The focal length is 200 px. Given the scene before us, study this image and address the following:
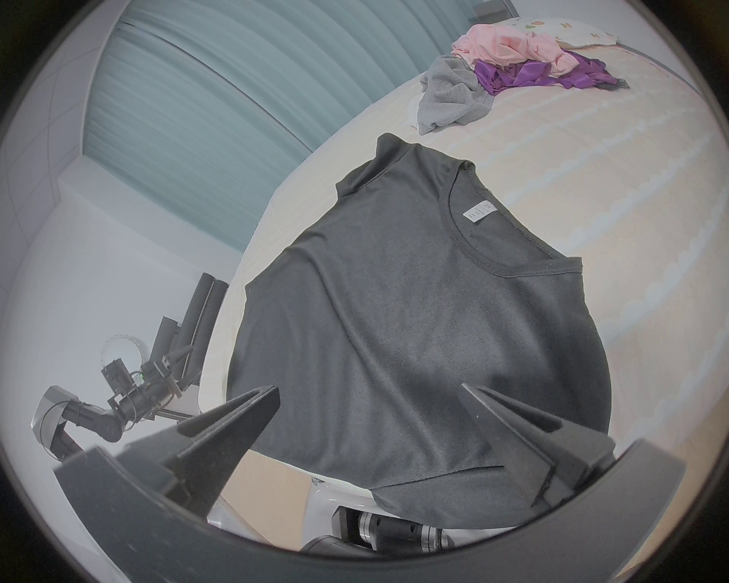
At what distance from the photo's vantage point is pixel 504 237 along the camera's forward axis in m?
0.153

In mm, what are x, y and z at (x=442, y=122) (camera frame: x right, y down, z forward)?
(138, -303, 274)

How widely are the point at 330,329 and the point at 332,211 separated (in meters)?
0.253

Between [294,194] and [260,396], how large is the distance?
0.889 meters

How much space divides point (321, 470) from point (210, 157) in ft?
7.237

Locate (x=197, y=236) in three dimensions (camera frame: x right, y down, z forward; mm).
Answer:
(-2039, -661, 1895)

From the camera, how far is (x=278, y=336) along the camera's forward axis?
12.84 inches

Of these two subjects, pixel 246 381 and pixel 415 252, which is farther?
pixel 246 381

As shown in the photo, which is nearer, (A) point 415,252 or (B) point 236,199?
(A) point 415,252

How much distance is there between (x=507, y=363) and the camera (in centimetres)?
11.6

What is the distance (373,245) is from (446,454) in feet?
0.787

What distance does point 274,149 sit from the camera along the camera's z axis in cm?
130.0

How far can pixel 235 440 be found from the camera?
0.054 m

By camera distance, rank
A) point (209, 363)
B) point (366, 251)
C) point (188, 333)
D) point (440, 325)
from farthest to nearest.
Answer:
point (188, 333) > point (209, 363) > point (366, 251) > point (440, 325)

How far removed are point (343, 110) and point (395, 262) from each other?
4.977 feet

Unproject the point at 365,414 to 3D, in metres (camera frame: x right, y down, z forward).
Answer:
(0.000, 0.115, 0.165)

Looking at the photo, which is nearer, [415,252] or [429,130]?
[415,252]

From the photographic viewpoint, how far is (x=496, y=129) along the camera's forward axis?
21.1 cm

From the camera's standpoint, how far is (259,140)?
1.219 m

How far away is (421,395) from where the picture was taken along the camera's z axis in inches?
5.71

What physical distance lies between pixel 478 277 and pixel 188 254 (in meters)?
2.728

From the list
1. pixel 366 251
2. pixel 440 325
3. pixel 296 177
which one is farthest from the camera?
pixel 296 177

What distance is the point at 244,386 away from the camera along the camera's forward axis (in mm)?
337
